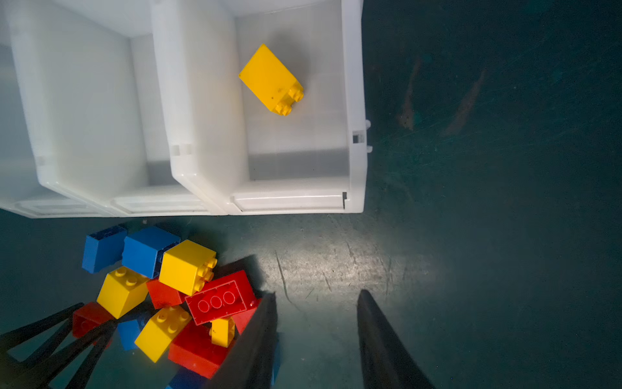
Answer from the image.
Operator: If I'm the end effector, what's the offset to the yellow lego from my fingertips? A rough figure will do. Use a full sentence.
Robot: In the end effector's own frame, reaching the yellow lego takes a move of 1 inch to the left, 3 inches up and 5 inches forward.
